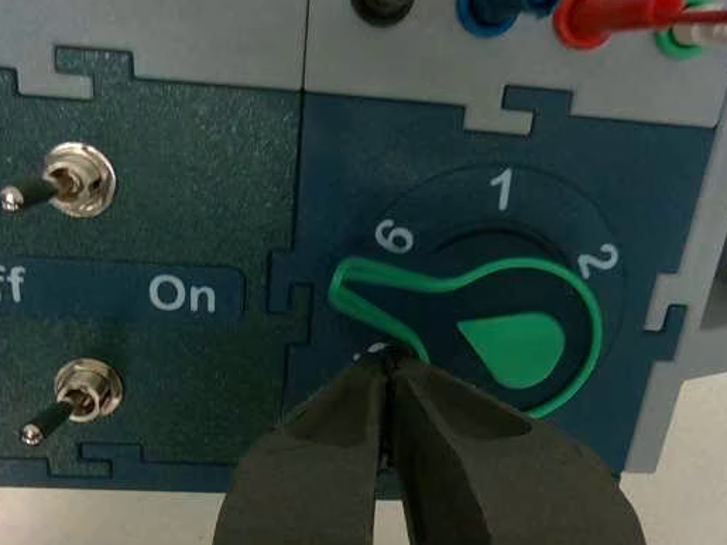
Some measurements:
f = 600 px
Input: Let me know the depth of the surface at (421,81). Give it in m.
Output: 0.134
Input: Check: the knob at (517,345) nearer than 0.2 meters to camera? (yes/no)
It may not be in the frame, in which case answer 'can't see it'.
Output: yes
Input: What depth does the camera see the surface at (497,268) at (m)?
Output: 0.127
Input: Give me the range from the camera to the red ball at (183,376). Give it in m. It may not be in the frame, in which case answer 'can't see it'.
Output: can't see it
